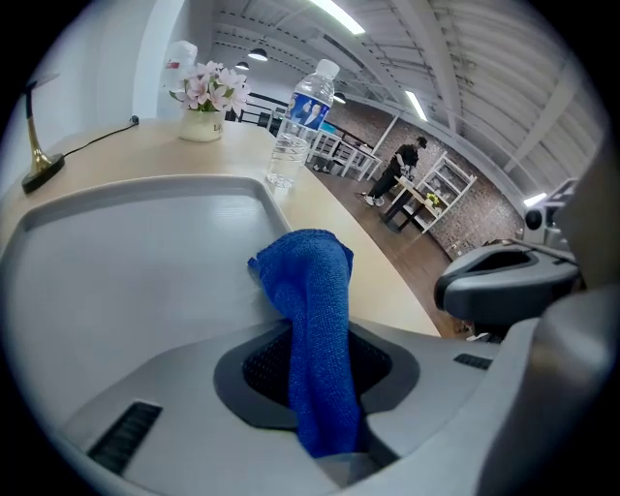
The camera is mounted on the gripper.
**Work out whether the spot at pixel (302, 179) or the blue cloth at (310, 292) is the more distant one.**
The spot at pixel (302, 179)

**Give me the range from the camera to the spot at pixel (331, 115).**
473.9 cm

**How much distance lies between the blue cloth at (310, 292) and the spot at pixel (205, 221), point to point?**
13.2 cm

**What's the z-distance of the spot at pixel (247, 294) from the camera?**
11.0 cm

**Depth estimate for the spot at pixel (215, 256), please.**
11.8 cm

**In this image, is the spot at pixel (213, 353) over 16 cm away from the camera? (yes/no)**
No

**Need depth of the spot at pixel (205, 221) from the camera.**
13.4 cm

